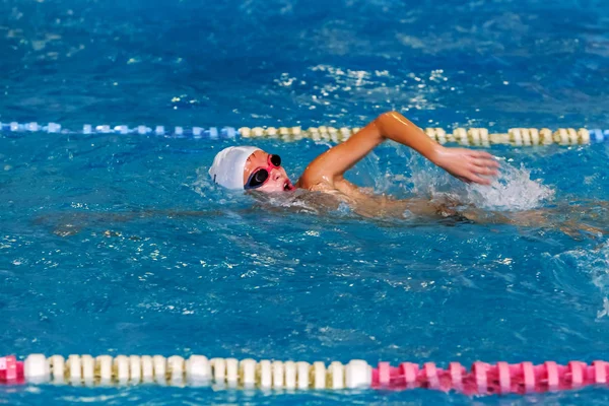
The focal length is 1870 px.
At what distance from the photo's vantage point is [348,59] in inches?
571

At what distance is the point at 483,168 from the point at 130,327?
1804mm

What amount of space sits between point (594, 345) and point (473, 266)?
1.23 m

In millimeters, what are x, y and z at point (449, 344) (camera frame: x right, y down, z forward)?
(529, 517, 6824)

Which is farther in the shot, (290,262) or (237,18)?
(237,18)

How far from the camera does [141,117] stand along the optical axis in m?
12.4

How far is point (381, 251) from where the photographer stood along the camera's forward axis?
835 cm

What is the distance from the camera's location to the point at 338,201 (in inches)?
357

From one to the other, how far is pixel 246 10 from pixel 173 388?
34.9ft

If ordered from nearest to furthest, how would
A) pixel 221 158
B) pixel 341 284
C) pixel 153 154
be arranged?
pixel 341 284 < pixel 221 158 < pixel 153 154

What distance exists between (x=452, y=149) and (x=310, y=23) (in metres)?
8.17

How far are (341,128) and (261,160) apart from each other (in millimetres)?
2885

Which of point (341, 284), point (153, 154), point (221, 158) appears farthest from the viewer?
point (153, 154)

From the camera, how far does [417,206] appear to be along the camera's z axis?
357 inches

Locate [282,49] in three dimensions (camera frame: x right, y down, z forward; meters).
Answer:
(-0.18, -1.24, 15.09)

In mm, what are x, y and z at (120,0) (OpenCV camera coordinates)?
(-1680, -1847, 17031)

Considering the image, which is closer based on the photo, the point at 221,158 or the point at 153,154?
the point at 221,158

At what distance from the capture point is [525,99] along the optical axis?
13.0m

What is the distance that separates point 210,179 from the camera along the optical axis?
9.94 m

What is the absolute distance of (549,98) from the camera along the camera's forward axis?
13102 mm

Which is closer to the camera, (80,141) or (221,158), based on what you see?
(221,158)

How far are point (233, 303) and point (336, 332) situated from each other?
57 cm

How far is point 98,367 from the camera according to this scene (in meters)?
6.48
